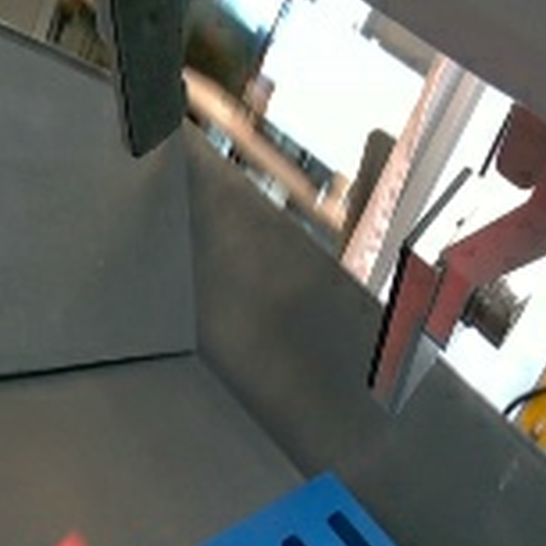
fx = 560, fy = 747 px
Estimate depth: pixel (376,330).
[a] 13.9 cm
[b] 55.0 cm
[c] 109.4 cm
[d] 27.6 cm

b

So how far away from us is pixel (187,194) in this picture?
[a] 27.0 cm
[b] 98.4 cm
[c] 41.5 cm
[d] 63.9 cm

d

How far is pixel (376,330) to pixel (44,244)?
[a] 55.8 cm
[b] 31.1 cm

b

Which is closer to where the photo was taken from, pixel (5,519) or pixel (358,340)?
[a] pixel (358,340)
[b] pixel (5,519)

b

